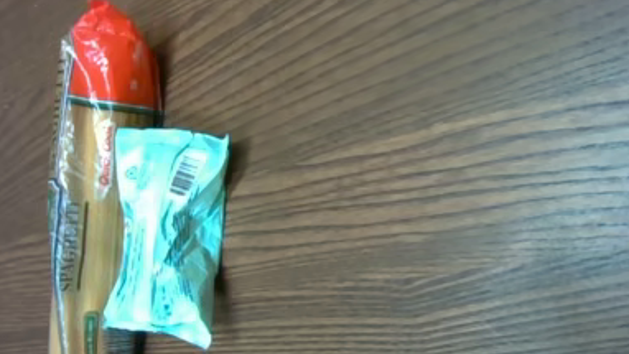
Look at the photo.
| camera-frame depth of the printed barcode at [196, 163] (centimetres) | 32 |
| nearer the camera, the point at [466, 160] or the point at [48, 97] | point at [466, 160] |
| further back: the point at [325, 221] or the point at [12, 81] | point at [12, 81] |
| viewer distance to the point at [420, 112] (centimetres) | 27 |
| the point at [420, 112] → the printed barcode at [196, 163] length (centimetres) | 13 |
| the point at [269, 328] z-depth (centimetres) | 31 |
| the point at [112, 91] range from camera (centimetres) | 35 |
